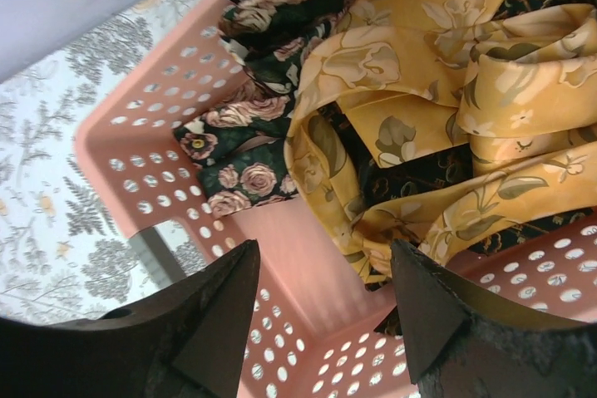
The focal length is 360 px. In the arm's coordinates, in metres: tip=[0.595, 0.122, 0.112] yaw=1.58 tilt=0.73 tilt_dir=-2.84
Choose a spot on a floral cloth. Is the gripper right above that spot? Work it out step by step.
Floral cloth: at (561, 115)
Where the gripper would land: (349, 218)
Offset right in the picture ≈ 0.095 m
Offset up in the picture ≈ 0.054 m
Picture right, in the arm's axes = (cos(yaw), sin(yaw)) = (cos(1.58), sin(1.58)) = (-0.009, 1.000)
Picture up, in the arm's axes = (-sin(yaw), cos(yaw)) = (-1.000, -0.009)
Move = offset right × picture right + offset up × picture up = 0.095 × (-0.009, 1.000) + 0.054 × (-1.000, -0.009) = (-0.055, 0.095) m
Goal = tip + move = (0.595, 0.122) + (-0.055, 0.095) = (0.540, 0.217) m
Distance to move = √((-0.055)² + 0.095²) = 0.110 m
Lined up (within 0.02 m)? 0.110 ≥ 0.02, so no
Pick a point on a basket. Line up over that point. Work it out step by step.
Basket: at (590, 269)
Where the gripper would land: (349, 218)
Offset right in the picture ≈ 0.116 m
Offset up in the picture ≈ -0.016 m
Picture right, in the arm's axes = (cos(yaw), sin(yaw)) = (cos(1.58), sin(1.58)) = (-0.009, 1.000)
Picture up, in the arm's axes = (-sin(yaw), cos(yaw)) = (-1.000, -0.009)
Move = offset right × picture right + offset up × picture up = 0.116 × (-0.009, 1.000) + (-0.016) × (-1.000, -0.009) = (0.015, 0.116) m
Goal = tip + move = (0.595, 0.122) + (0.015, 0.116) = (0.610, 0.238) m
Distance to move = √(0.015² + 0.116²) = 0.117 m
Lined up before moving (within 0.02 m)? 0.117 ≥ 0.02, so no
